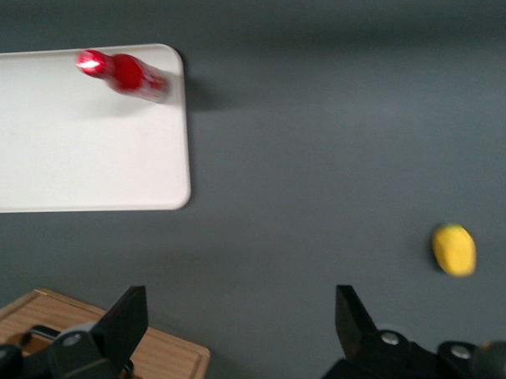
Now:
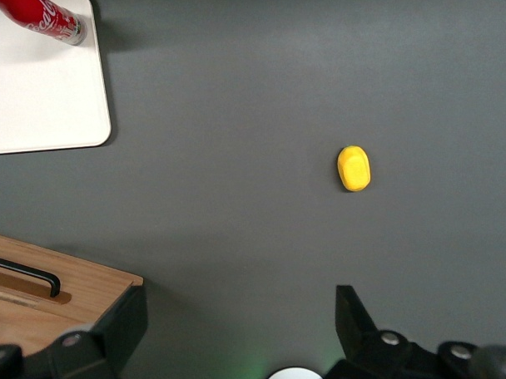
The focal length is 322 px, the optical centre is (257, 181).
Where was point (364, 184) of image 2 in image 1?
[469, 270]
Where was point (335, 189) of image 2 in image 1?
[431, 269]
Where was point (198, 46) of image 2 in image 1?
[291, 110]
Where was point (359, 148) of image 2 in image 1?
[462, 228]
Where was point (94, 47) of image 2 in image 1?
[180, 106]
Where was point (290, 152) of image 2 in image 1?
[383, 227]
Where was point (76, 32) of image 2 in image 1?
[162, 91]
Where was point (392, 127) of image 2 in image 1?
[499, 206]
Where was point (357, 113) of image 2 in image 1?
[460, 189]
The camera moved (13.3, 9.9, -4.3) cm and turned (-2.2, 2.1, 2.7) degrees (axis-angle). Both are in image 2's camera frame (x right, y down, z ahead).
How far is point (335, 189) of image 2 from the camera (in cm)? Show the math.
Match in image 1: (431, 269)
Lens distortion: small
Corrected for the turn = (431, 269) rotated by (2.2, -2.1, -2.7) degrees = (418, 247)
Disparity in x = 418 - 335 = 83 px
Pixels from centre = 418 - 257 = 161 px
Depth = (focal length · move right - pixels from centre · move ahead) / disparity = (322 · 13.3 - 161 · (-4.3)) / 83 = (4282.6 - (-692.3)) / 83 = 4974.9 / 83 = 59.9 cm
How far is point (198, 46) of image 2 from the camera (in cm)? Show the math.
Match in image 1: (291, 110)
Lens distortion: small
Corrected for the turn = (291, 110) rotated by (2.2, -2.1, -2.7) degrees = (276, 96)
Disparity in x = 276 - 198 = 78 px
Pixels from centre = 276 - 257 = 19 px
Depth = (focal length · move right - pixels from centre · move ahead) / disparity = (322 · 13.3 - 19 · (-4.3)) / 78 = (4282.6 - (-81.7)) / 78 = 4364.3 / 78 = 56.0 cm
